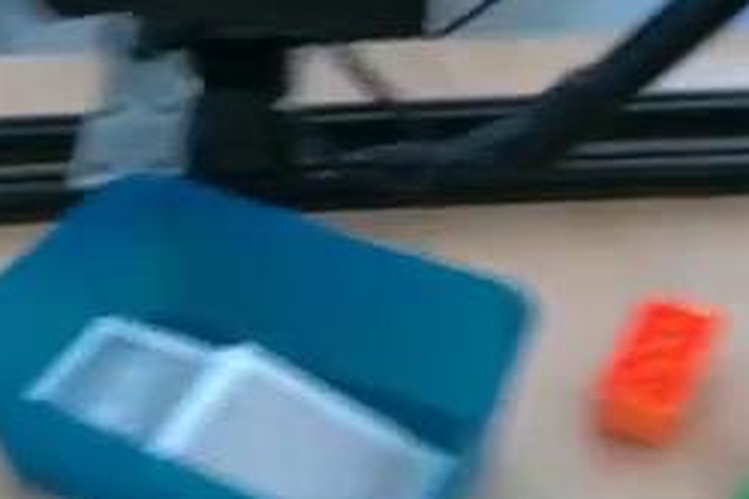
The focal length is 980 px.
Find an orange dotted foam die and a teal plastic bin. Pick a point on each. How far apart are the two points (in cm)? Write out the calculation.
Orange dotted foam die: pixel (663, 359), depth: about 38.5 cm
Teal plastic bin: pixel (175, 257), depth: about 41.3 cm
Offset in the image plane: about 20.2 cm
Depth offset = 41.3 - 38.5 = 2.8 cm
Straight-line distance = sqrt(offset in the image plane^2 + depth offset^2) = sqrt(20.2^2 + 2.8^2) = 20.4 cm
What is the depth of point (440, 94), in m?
0.567
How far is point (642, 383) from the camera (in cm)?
37.7
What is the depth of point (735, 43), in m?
0.605
